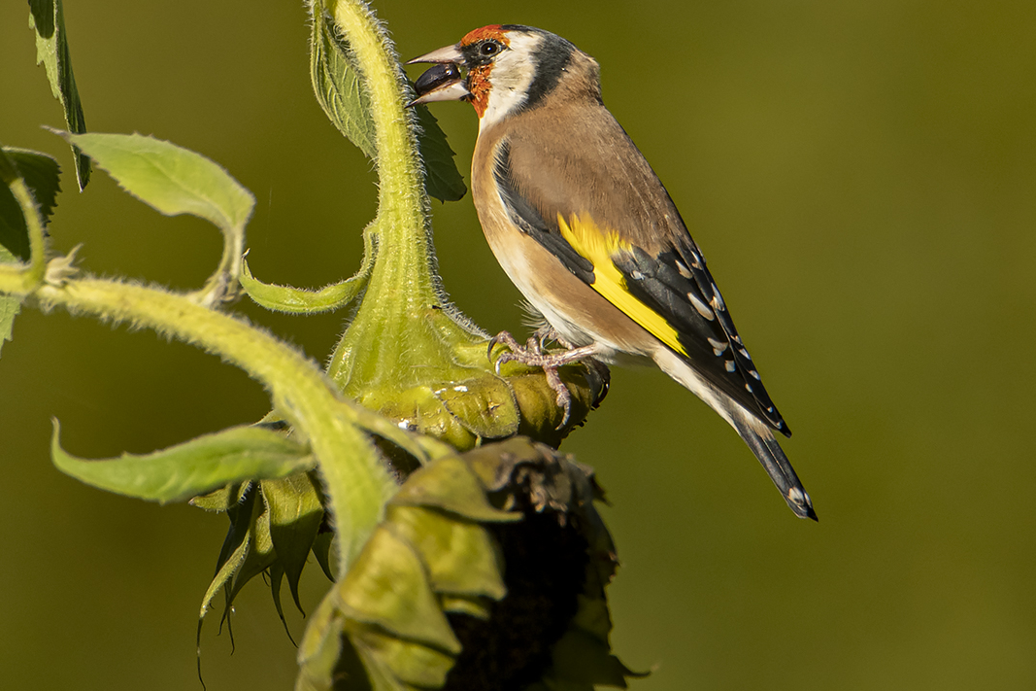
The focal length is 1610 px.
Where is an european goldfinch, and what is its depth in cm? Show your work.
Position in the image: (595, 232)
Opposite edges: (463, 39), (803, 515)
Span in the image = √((803 − 463)² + (515 − 39)²) = 585 px
Physical span ≈ 11.8 cm
Distance = focal length × physical span / span in the image = 1610 × 11.8 / 585 = 32.5 cm
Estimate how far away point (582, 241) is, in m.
0.322
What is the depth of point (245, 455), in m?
0.171
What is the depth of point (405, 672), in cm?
17.1
